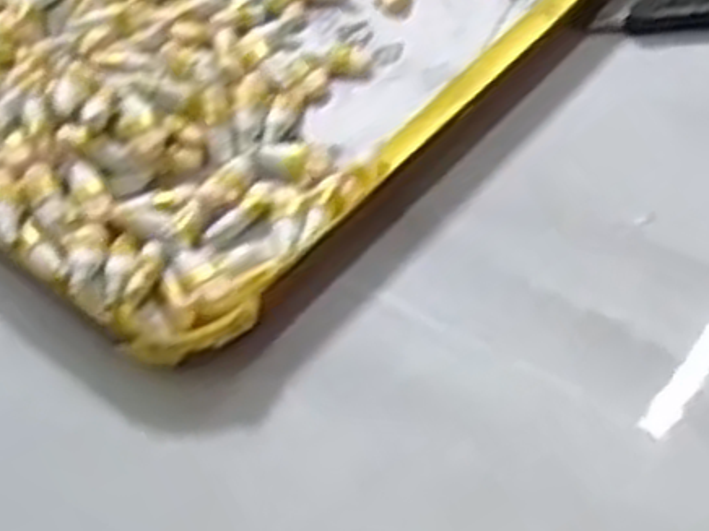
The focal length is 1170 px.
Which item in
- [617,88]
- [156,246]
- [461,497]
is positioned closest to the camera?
[461,497]

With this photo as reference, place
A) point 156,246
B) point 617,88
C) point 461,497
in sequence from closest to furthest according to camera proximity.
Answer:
point 461,497, point 156,246, point 617,88

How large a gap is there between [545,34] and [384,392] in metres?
0.120

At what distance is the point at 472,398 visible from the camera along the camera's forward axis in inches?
9.93

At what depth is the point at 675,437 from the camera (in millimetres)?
243

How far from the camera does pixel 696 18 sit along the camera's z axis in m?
0.316

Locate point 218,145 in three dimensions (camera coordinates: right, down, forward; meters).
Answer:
(-0.034, -0.031, 0.295)

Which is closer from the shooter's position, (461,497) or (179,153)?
(461,497)

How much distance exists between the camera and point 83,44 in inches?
12.07

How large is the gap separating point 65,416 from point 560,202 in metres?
0.125

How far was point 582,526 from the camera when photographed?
232mm

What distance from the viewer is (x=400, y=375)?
257 mm

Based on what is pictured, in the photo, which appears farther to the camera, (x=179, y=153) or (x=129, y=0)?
(x=129, y=0)

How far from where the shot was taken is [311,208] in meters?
0.278

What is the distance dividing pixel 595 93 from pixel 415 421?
108mm

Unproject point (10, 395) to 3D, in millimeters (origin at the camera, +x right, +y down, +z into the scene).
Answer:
(-76, 29, 263)

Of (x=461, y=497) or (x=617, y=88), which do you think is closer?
(x=461, y=497)

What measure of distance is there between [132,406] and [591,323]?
10.3 cm

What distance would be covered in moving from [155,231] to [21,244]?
0.103 feet

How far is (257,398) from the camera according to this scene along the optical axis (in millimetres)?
258

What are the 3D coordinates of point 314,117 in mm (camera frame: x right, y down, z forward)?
(-11, -39, 308)

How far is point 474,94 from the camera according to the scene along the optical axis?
30.6 centimetres

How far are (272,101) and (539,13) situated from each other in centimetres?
8.0
